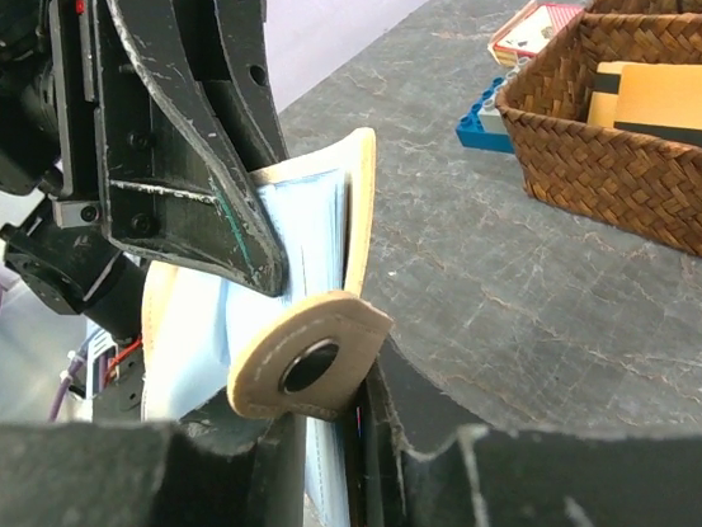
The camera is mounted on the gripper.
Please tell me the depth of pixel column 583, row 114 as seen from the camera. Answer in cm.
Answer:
39.3 cm
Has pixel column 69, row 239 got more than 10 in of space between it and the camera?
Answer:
Yes
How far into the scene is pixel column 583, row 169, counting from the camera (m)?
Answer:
0.317 m
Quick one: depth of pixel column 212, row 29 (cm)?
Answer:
18.9 cm
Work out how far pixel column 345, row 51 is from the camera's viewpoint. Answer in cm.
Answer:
75.7 cm
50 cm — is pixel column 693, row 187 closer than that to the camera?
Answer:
Yes
